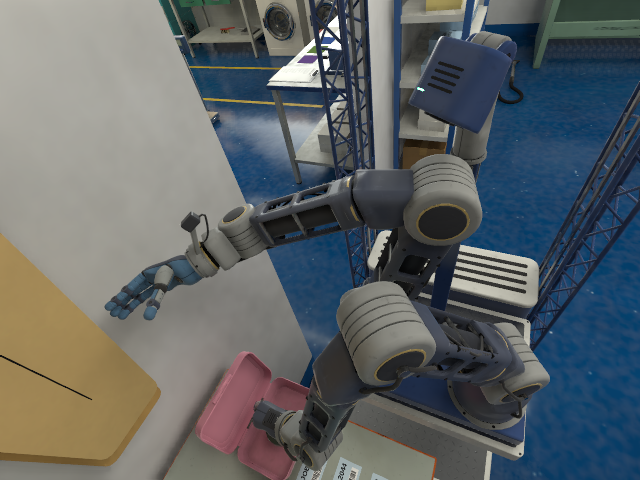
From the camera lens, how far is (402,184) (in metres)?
0.456

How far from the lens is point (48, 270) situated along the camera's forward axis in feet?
1.715

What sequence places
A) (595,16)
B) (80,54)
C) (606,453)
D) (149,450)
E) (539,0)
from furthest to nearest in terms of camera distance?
(539,0), (595,16), (606,453), (149,450), (80,54)

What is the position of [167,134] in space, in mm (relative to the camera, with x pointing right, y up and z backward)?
(-301, 208, -669)

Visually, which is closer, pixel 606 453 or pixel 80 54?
pixel 80 54

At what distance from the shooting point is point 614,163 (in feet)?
1.889

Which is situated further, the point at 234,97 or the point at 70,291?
the point at 234,97

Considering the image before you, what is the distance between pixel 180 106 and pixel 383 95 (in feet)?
5.003

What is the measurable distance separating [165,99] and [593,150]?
122.65 inches

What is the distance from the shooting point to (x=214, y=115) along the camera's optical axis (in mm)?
3828

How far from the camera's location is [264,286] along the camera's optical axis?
1.145 metres

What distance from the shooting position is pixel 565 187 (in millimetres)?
2398

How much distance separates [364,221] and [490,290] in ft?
1.866

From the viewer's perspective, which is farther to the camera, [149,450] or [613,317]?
[613,317]

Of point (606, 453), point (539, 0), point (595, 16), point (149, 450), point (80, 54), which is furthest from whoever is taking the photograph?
point (539, 0)

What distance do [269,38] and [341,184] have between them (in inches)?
202.25

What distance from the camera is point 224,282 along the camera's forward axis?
3.074ft

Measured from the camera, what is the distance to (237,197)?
0.912m

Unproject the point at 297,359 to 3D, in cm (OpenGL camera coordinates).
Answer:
(-10.4, -55.1, -156.4)

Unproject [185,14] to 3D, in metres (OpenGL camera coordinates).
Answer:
(-2.152, 3.608, -5.425)

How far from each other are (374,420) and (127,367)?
3.814ft

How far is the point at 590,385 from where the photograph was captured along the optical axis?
1.574 m

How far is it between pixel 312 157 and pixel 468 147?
2.292 metres
